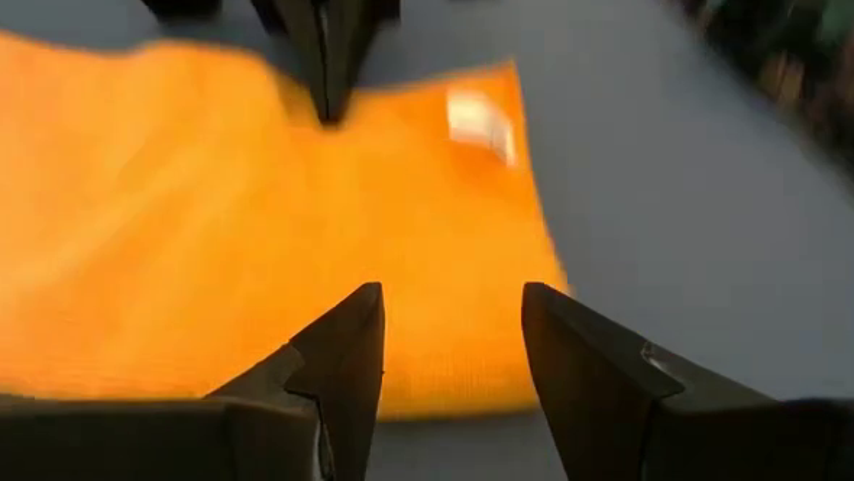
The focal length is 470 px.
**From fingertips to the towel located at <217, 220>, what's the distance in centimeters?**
11cm

